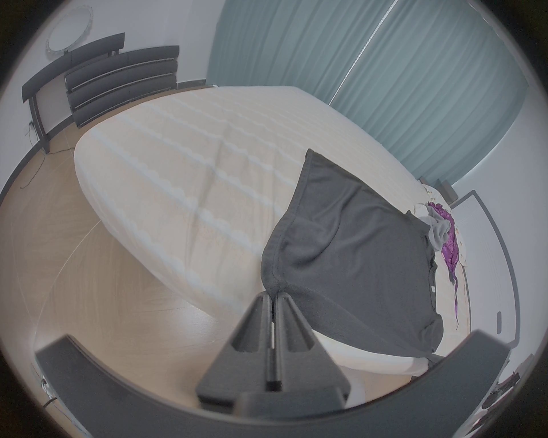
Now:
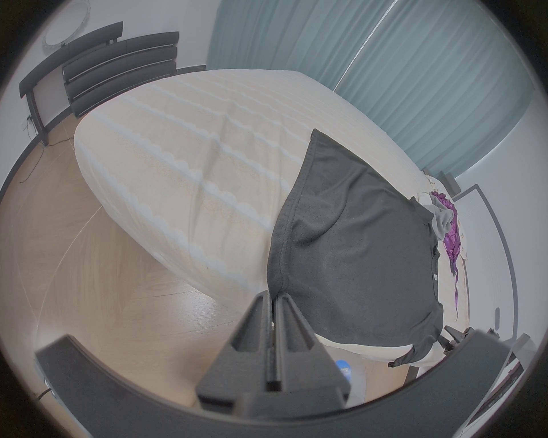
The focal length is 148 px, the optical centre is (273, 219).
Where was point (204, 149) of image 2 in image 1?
[200, 176]
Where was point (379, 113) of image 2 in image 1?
[376, 124]
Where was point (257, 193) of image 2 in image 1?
[250, 220]
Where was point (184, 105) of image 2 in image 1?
[181, 127]
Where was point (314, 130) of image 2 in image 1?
[309, 150]
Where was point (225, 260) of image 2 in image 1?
[219, 286]
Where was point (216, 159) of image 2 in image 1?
[211, 186]
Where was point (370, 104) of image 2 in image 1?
[366, 116]
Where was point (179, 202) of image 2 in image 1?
[176, 230]
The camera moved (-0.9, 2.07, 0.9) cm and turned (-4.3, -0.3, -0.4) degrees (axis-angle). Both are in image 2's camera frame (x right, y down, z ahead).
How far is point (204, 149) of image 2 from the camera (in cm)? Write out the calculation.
Same point in image 1: (200, 176)
Lens distortion: too large to triangulate
Estimated depth ≈ 19.9 cm
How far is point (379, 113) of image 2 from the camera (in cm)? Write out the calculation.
Same point in image 1: (376, 124)
Lens distortion: too large to triangulate
Estimated depth ≈ 107.0 cm
